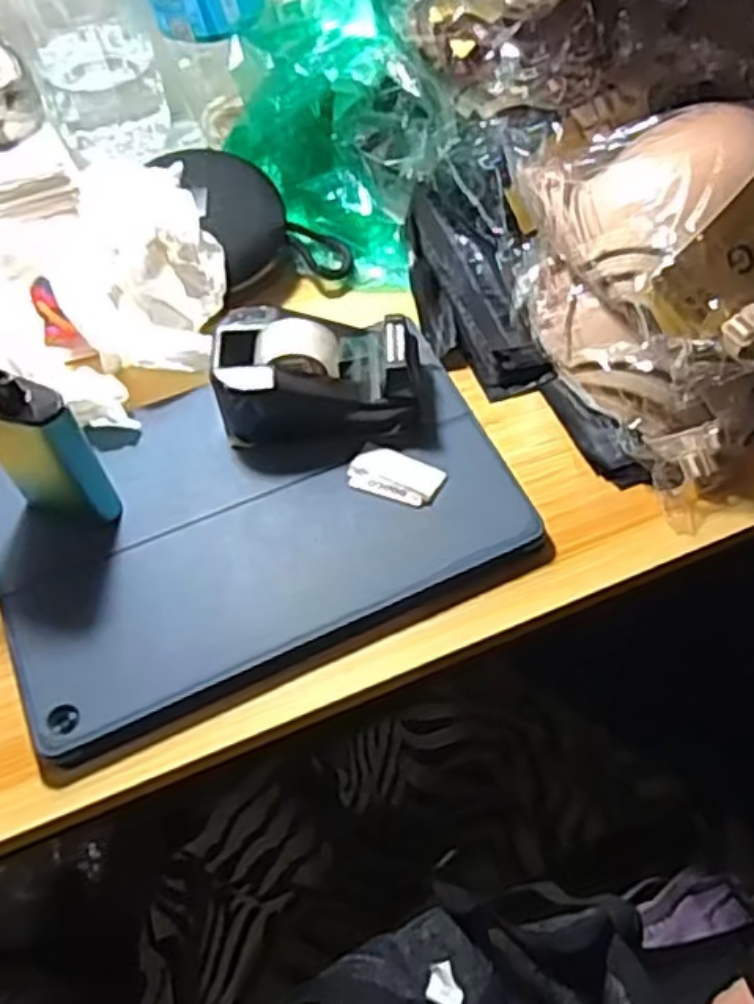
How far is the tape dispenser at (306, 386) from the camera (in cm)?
44.3
